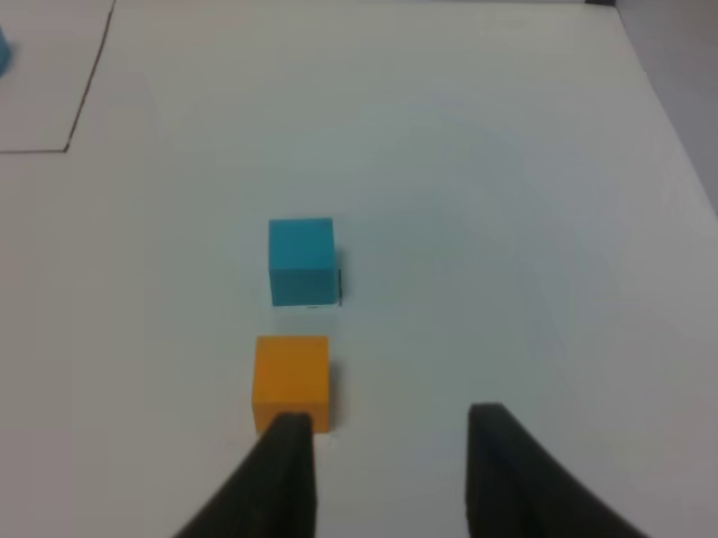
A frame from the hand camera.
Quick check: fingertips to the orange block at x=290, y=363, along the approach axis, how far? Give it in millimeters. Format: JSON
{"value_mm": 216}
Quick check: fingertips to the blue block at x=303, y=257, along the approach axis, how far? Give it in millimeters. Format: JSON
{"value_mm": 278}
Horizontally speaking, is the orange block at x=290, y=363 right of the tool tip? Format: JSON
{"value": false}
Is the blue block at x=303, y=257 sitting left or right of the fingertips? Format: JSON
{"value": "left"}
